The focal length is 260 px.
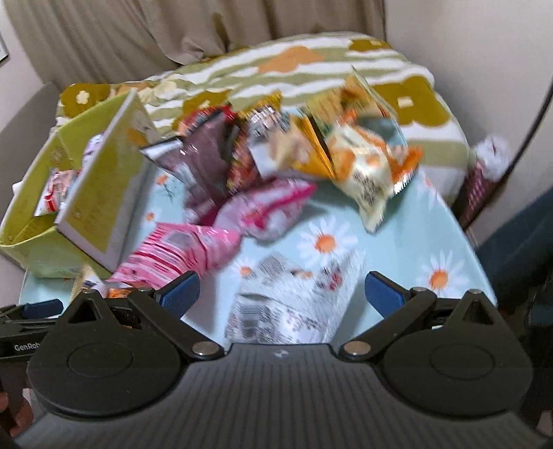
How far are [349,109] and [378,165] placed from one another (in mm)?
108

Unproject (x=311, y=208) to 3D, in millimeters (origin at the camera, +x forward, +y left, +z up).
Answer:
(304, -38, 7)

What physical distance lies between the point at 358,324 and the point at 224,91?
93.7cm

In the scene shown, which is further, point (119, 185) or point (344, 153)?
point (119, 185)

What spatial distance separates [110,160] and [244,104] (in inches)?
22.73

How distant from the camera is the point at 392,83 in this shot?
71.1 centimetres

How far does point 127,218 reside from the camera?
1.131 ft

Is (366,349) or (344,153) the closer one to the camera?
(366,349)

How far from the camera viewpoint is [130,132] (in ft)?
1.177

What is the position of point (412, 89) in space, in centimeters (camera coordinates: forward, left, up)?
(66.0, -42.0, 39.0)

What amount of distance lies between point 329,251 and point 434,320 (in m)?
0.192

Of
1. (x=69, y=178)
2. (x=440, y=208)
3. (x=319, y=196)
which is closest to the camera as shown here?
(x=440, y=208)

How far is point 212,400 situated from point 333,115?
1.082 ft

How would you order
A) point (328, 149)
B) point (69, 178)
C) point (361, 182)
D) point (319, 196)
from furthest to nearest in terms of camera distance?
1. point (69, 178)
2. point (319, 196)
3. point (328, 149)
4. point (361, 182)

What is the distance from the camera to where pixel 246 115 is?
32.7cm

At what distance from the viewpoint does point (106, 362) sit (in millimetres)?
42

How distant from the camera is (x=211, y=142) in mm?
276

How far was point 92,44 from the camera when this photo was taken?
1007 millimetres

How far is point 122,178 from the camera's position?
33.6 cm

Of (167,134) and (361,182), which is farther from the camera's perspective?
(167,134)

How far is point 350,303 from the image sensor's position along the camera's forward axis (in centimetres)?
21.5

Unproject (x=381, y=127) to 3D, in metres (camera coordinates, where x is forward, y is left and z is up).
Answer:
(0.314, -0.138, 0.116)

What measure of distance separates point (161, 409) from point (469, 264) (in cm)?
23.3
